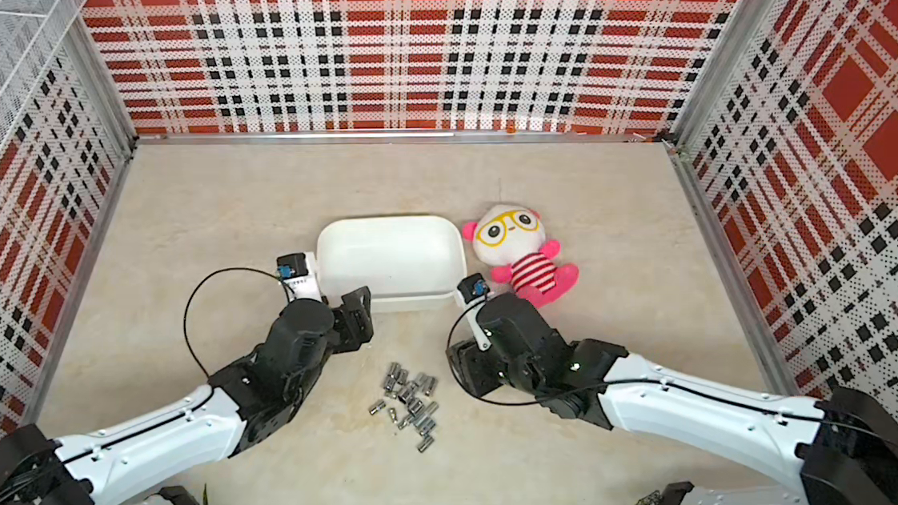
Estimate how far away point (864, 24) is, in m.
0.812
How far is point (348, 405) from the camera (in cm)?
87.9
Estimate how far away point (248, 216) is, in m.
1.119
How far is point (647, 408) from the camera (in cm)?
54.4
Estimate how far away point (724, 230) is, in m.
1.138
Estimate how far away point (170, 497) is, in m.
0.660
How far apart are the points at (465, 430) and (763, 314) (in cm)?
58.8
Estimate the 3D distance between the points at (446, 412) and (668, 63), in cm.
79.0
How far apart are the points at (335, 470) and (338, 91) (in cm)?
72.1
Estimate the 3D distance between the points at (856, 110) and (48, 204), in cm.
125.8
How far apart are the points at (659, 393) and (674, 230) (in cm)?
62.9
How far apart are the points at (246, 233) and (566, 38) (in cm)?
70.6
